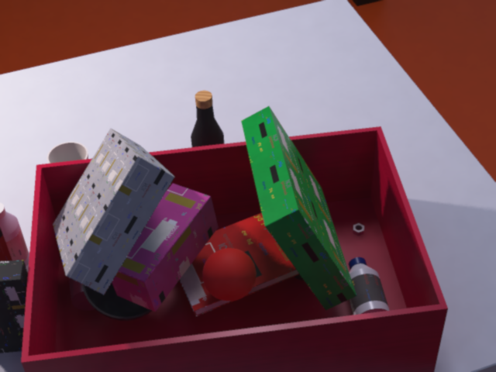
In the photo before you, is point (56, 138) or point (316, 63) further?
point (316, 63)

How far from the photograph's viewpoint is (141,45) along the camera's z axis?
1966mm

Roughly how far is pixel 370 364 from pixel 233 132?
640 millimetres

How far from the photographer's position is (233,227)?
1470mm

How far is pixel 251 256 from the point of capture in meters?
1.406

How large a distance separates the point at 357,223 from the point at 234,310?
0.294 m

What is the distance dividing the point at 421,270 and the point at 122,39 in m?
2.598

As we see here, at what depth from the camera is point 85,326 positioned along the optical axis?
1.396 metres

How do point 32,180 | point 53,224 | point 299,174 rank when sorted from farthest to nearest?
point 32,180 → point 53,224 → point 299,174

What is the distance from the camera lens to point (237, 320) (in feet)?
4.573

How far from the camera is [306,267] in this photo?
4.044 feet

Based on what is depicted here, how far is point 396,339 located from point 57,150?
0.741m

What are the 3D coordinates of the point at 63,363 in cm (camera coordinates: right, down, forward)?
(-25.6, 24.7, 116.8)

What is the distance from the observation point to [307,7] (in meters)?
2.055

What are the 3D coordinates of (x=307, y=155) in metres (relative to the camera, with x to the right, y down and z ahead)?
(0.105, -0.054, 1.488)

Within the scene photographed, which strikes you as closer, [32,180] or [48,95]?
[32,180]

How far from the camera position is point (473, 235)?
1.511 m
